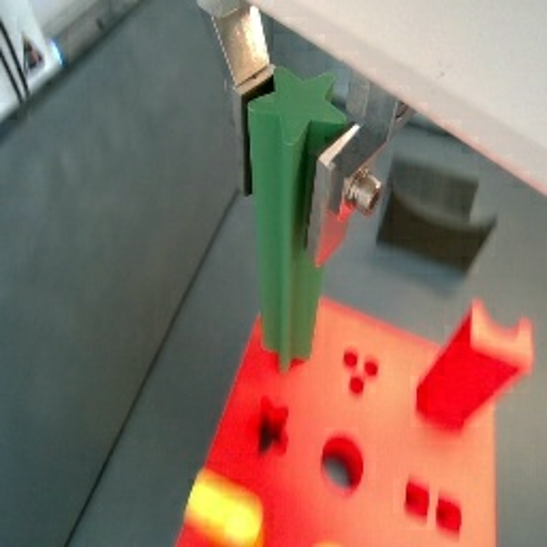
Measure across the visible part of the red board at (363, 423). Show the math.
Physical span ≈ 24.4 cm
Edge pixels: (221, 423), (492, 423)
Span in pixels = 492 - 221 = 271 px
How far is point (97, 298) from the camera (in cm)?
33.8
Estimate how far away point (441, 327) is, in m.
0.399
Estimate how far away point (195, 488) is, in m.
0.181
